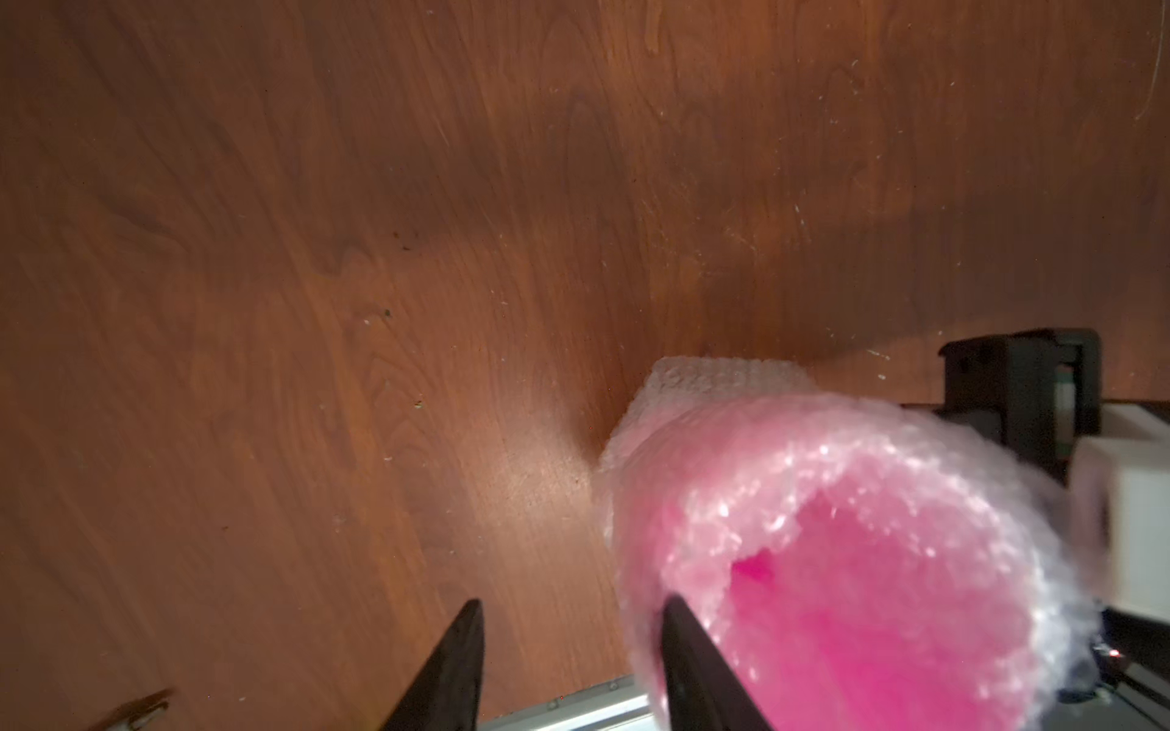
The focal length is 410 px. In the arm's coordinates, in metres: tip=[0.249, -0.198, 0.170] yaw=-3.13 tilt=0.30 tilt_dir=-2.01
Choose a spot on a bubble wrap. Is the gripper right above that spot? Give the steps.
Bubble wrap: at (944, 625)
Where the gripper would land: (542, 411)
Offset right in the image: about 0.083 m
Offset up in the image: about -0.002 m
Image right, in the arm's axes = (cos(yaw), sin(yaw)) = (cos(-3.13), sin(-3.13)) = (-1.000, -0.012)
Image up, in the arm's axes = (-sin(yaw), cos(yaw)) = (0.012, -1.000)
Move = offset right * image right + offset up * image up = 0.083 * (-1.000, -0.012) + (-0.002) * (0.012, -1.000) = (-0.083, 0.001) m
Target = tip + move = (0.249, -0.198) + (-0.083, 0.001) = (0.166, -0.197) m
Distance to move = sqrt((-0.083)^2 + 0.001^2) = 0.083 m
Lined up (within 0.02 m)? 0.083 >= 0.02, so no
